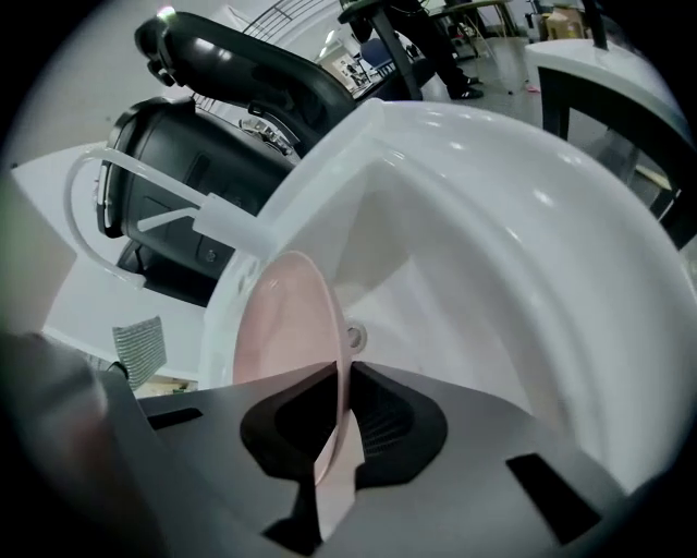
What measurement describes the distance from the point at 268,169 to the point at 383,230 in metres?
0.494

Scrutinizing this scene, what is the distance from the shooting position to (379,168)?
139 mm

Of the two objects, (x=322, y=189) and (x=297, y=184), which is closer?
(x=322, y=189)

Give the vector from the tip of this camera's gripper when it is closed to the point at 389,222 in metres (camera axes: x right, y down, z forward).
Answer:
(0.054, -0.121, 0.082)

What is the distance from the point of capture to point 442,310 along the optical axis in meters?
0.190

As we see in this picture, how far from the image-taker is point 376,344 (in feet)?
0.822

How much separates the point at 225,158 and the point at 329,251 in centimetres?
48.8

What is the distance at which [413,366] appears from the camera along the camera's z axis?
0.205 m

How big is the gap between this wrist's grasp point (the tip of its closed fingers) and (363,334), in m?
0.169

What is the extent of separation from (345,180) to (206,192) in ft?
1.675

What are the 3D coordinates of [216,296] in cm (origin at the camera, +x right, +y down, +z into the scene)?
(-36.6, 4.8, 37.7)

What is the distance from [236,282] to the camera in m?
0.304

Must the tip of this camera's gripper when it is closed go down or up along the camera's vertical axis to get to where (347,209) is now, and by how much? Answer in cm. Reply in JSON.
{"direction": "up", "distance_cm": 13.2}

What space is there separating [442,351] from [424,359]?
0.028 meters

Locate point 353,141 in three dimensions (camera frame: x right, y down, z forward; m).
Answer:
(0.004, -0.169, 0.167)

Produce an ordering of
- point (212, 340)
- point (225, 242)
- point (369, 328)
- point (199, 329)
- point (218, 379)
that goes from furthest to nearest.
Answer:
point (199, 329)
point (212, 340)
point (218, 379)
point (369, 328)
point (225, 242)

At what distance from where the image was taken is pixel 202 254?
0.502m

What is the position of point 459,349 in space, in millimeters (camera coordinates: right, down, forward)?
(131, 84, 169)

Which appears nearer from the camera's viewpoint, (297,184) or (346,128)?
(346,128)

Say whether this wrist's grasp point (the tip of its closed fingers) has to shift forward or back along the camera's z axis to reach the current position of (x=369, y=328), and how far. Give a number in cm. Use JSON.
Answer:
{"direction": "forward", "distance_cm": 15.6}

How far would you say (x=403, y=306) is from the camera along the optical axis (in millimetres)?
231

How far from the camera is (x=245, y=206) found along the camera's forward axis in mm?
459

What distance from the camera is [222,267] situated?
0.576 meters

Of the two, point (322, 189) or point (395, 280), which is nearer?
point (322, 189)

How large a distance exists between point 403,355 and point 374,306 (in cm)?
8.8

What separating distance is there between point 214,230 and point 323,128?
0.458m

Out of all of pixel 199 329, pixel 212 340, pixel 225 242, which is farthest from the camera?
pixel 199 329
